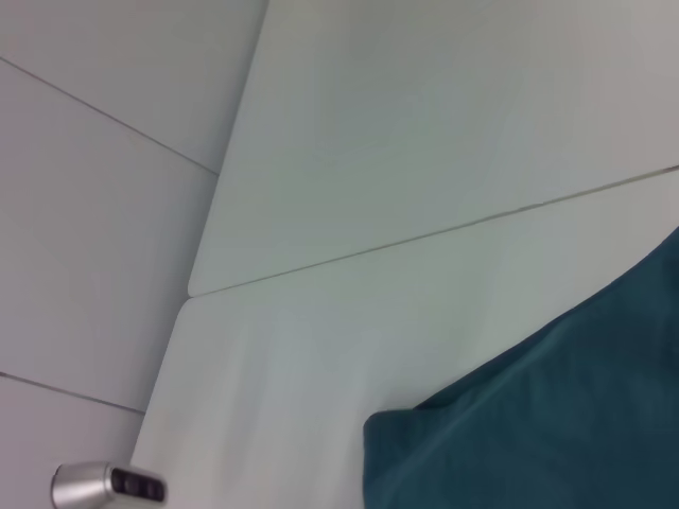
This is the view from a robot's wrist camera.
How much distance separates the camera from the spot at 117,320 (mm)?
Its depth is about 882 mm.
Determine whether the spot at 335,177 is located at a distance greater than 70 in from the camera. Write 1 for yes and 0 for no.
0
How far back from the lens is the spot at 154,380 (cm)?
Maybe 90 cm.
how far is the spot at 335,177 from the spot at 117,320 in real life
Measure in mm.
Best guess: 382 mm.
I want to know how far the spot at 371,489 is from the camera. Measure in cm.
That's 50 cm.
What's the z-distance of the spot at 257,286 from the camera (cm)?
Depth: 76 cm.
